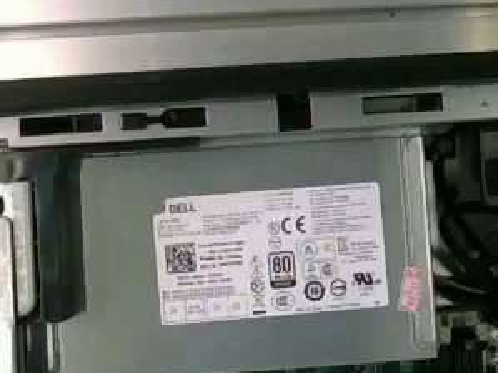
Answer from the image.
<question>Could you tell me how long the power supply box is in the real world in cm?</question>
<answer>11.6</answer>
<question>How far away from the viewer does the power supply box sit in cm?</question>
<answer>22.2</answer>
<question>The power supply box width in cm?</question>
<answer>7.7</answer>
